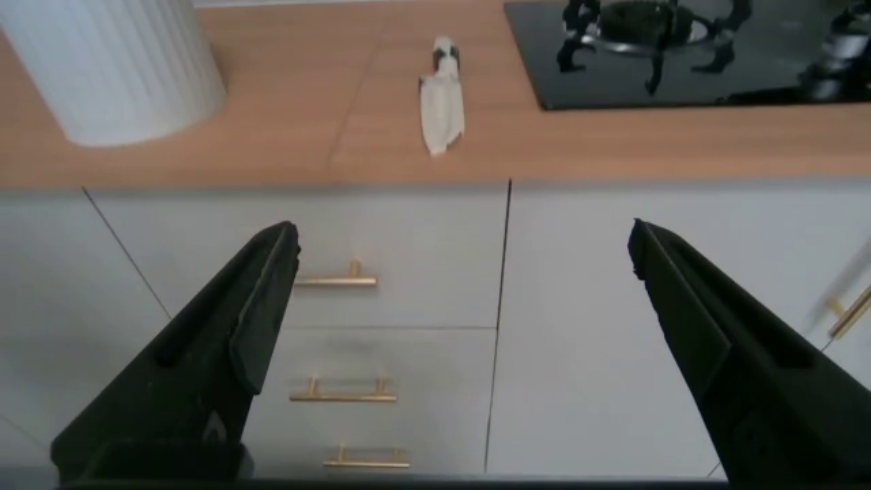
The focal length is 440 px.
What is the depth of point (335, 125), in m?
0.42
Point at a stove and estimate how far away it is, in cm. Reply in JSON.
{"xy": [613, 85], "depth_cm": 46.5}
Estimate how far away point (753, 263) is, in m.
0.44
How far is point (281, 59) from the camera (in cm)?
57.4
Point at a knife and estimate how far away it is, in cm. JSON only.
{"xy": [441, 106], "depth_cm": 41.8}
